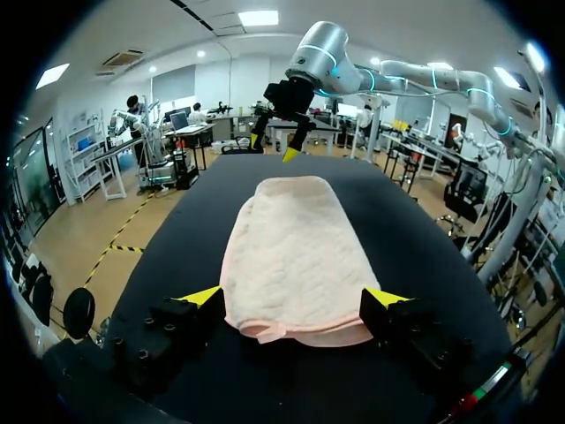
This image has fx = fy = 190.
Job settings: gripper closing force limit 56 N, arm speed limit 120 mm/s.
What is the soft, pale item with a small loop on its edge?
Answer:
It is a folded towel.
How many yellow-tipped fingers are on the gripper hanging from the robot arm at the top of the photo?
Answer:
That gripper has two yellow-tipped fingers.
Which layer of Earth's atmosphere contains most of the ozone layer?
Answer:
The stratosphere
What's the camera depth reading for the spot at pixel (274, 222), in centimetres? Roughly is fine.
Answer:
32
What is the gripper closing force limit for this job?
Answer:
The gripper closing force limit is 56 N.
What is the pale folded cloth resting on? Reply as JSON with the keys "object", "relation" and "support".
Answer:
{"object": "pale folded cloth", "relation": "on", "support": "black table"}
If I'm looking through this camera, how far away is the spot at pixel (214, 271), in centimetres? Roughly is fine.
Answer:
25
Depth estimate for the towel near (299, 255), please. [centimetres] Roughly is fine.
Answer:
26
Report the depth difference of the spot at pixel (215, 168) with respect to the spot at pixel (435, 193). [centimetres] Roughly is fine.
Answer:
-193
